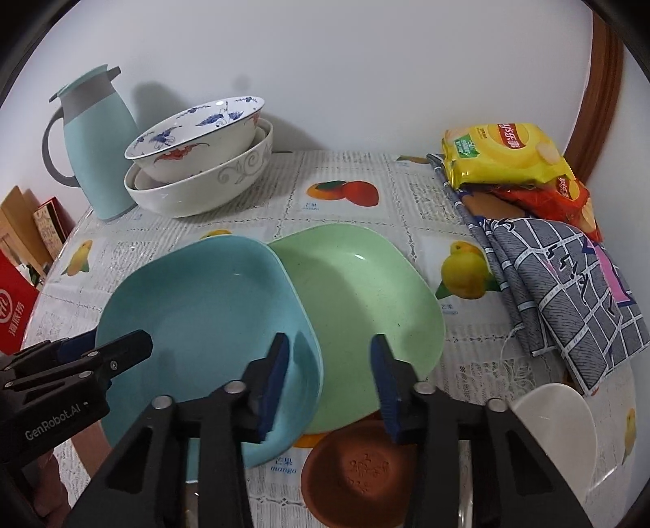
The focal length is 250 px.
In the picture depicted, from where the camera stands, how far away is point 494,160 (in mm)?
230

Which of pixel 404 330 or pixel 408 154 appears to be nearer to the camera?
pixel 404 330

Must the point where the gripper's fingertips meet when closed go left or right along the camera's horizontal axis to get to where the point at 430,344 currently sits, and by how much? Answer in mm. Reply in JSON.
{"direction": "right", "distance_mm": 65}

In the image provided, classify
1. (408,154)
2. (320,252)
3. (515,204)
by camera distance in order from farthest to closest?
(408,154) > (515,204) > (320,252)

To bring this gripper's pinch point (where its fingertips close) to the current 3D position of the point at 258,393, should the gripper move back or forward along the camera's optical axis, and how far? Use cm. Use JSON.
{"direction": "back", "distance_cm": 5.7}

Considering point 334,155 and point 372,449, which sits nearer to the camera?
point 372,449

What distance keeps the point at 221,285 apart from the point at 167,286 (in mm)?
43

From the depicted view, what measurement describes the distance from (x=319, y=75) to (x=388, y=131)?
139 mm

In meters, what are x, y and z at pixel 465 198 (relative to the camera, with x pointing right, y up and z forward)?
(0.168, 0.097, 0.268)

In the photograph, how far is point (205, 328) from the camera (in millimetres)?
149

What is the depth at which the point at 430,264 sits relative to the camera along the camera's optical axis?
0.715ft

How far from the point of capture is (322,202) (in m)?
0.27

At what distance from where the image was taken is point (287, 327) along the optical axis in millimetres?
136

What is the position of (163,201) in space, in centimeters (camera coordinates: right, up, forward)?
(-16.3, 7.4, 19.8)

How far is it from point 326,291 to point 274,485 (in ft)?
0.49

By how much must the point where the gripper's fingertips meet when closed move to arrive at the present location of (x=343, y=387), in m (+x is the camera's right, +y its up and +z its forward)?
(0.008, -0.037, 0.026)

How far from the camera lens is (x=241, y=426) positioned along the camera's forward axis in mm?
60

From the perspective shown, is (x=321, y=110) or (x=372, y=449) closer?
(x=372, y=449)

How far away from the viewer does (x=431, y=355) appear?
14.2 cm

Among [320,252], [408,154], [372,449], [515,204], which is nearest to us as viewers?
[372,449]

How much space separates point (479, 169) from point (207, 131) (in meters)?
0.37

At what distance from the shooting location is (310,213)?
0.25 m

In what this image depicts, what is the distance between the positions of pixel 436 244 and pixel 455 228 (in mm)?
45

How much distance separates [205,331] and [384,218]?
200mm

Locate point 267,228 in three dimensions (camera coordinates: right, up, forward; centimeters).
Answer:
(-6.1, 4.8, 23.7)

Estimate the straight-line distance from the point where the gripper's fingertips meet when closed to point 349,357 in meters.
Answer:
0.05

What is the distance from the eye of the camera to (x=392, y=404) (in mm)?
73
